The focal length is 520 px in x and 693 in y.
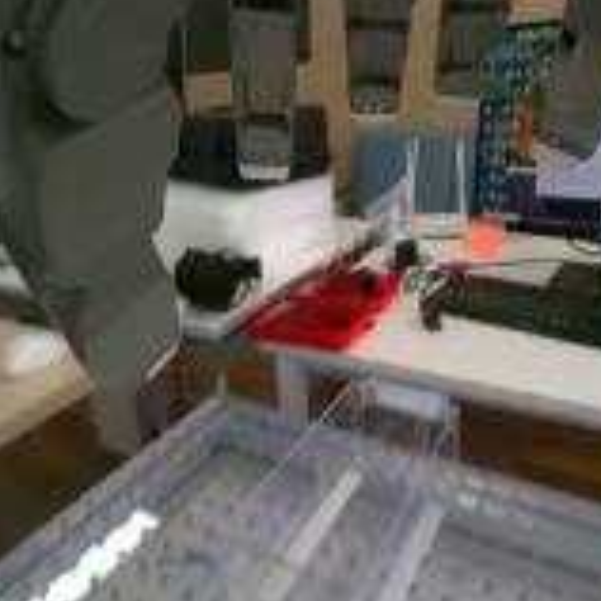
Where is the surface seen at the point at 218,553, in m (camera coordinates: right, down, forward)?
(-0.064, 0.151, 0.427)

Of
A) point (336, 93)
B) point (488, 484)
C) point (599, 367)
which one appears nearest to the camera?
point (488, 484)

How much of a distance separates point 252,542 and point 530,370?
1.810ft

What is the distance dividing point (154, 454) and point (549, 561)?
14.86 inches

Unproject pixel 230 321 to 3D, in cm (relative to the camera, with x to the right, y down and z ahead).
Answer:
(-13.4, 3.0, 103.4)

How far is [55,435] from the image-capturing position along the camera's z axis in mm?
2287

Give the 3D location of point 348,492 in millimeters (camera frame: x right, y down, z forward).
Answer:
(43, 127, 462)

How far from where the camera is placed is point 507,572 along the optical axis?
1.232 ft

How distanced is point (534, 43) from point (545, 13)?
5.288 feet

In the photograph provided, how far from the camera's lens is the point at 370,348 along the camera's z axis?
873mm

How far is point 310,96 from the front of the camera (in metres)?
3.036

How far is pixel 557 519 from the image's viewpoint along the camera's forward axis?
1.353 ft

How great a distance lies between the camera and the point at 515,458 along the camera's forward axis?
1.771m

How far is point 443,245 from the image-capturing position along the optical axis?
1.316 meters

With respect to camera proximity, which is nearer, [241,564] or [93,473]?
[241,564]

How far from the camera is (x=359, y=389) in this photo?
49.2 cm

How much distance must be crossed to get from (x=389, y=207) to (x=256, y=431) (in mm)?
752

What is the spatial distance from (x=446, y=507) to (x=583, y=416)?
1.125 ft

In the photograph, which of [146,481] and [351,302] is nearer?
[146,481]

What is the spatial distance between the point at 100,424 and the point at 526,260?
169.9 cm

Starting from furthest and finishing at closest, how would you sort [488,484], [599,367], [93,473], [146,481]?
[93,473]
[599,367]
[146,481]
[488,484]

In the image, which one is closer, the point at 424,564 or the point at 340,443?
the point at 424,564

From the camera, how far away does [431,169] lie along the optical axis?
2569mm
